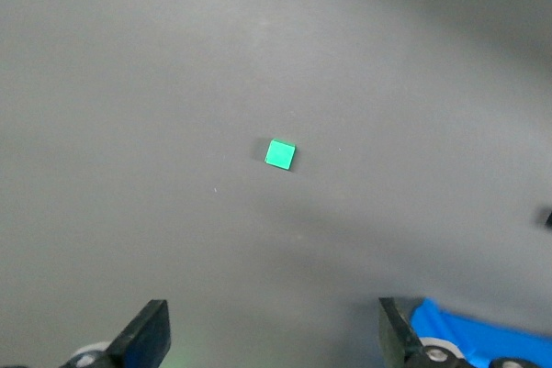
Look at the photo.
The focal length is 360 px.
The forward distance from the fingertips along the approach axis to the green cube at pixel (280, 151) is 0.40 m.
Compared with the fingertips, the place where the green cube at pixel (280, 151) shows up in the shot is higher.
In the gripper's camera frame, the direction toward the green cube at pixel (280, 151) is up.
